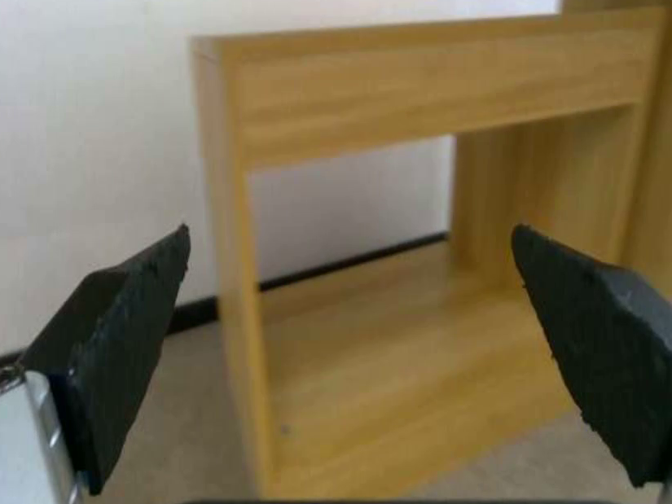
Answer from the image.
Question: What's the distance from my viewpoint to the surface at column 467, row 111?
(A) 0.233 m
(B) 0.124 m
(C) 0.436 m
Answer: (C) 0.436 m

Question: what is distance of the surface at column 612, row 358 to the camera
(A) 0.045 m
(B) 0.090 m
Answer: (B) 0.090 m

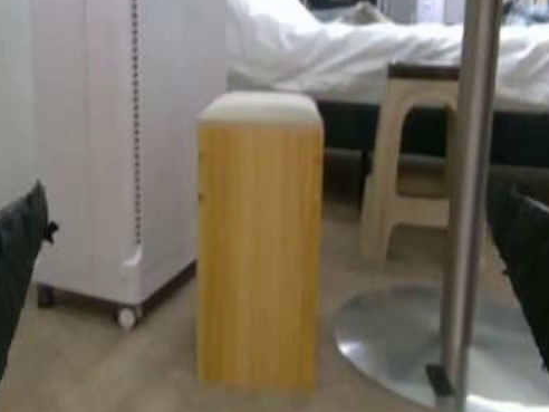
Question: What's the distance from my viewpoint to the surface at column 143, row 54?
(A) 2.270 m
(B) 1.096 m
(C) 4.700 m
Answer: (B) 1.096 m

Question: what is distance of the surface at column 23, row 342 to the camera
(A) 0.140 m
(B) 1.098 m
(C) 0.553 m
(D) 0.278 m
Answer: (B) 1.098 m

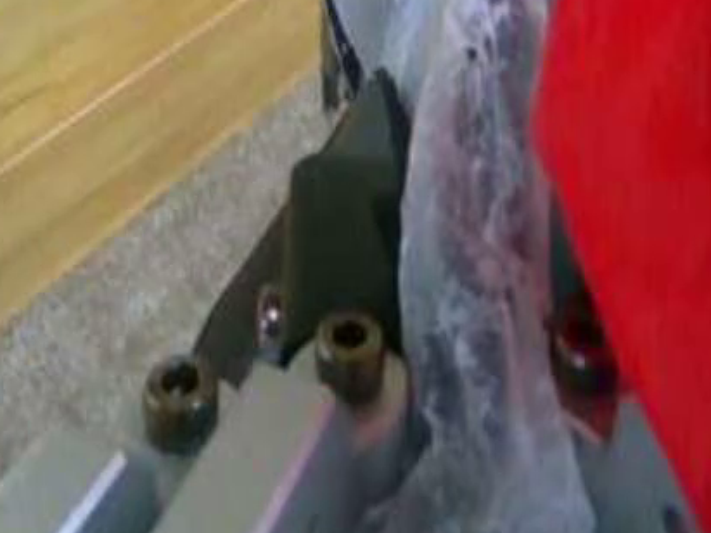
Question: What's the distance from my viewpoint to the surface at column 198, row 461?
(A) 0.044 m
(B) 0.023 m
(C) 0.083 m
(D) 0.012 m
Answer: (C) 0.083 m

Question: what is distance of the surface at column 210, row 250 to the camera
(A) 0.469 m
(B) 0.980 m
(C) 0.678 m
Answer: (A) 0.469 m

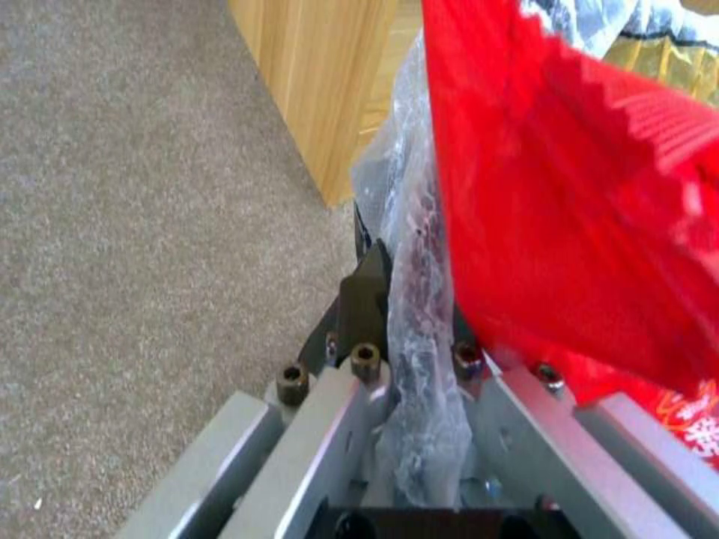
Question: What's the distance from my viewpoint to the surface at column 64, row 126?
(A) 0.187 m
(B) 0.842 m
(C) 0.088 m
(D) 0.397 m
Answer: (D) 0.397 m

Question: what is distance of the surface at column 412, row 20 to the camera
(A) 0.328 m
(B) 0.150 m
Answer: (A) 0.328 m

